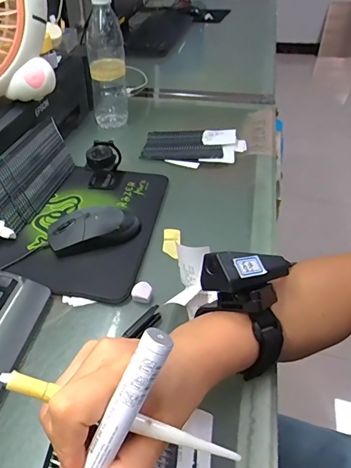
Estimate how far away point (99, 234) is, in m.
0.433
